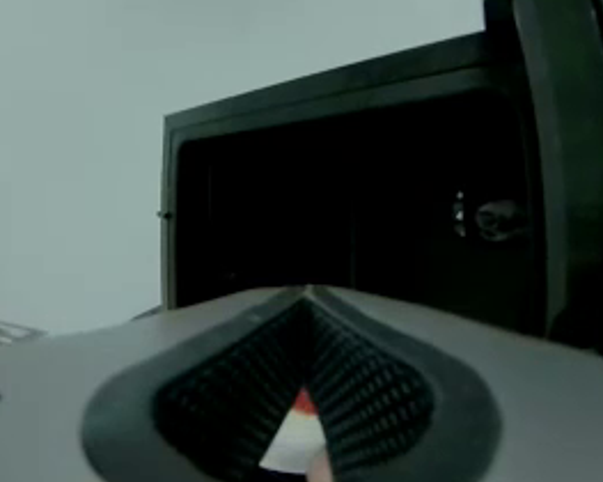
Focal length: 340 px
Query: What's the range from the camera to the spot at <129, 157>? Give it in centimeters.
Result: 91 centimeters
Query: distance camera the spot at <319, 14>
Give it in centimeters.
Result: 89 centimeters
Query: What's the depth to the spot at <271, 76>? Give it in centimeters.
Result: 107 centimeters
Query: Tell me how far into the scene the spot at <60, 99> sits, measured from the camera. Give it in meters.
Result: 0.76 meters
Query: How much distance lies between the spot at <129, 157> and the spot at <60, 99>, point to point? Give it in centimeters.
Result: 25 centimeters
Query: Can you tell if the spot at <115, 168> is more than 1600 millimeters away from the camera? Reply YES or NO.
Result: NO
